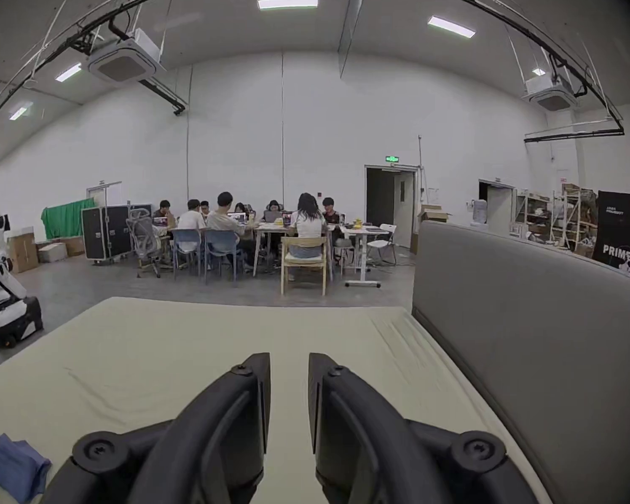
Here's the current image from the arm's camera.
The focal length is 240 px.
Depth check: which is nearer the camera, pixel (x=207, y=187) or pixel (x=331, y=203)?
pixel (x=331, y=203)
How far away does pixel (x=103, y=95) sit from the point where this was shot?
4.65 metres
Quick one: depth of pixel (x=475, y=194)?
6.14 metres
Could you estimate how far pixel (x=149, y=232) is from the camera?
3.17 metres
Tell me the distance from the camera to pixel (x=196, y=177).
5.55 metres
Depth reading at pixel (x=168, y=217)?
3.86 metres
